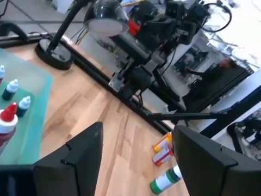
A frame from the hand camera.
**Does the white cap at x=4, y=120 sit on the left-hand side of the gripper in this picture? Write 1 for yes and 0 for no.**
1

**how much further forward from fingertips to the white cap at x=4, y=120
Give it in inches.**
4 in or so.

